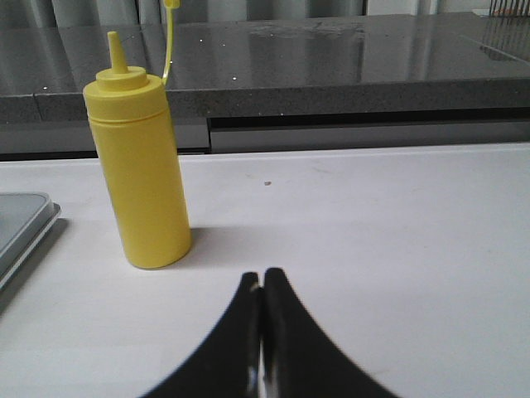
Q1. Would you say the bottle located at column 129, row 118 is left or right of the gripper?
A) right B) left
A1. B

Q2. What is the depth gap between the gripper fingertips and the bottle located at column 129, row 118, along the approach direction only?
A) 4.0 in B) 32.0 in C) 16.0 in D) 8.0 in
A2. D

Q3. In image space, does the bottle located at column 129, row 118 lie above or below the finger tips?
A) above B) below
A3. A

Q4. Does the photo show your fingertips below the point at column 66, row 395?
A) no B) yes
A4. A

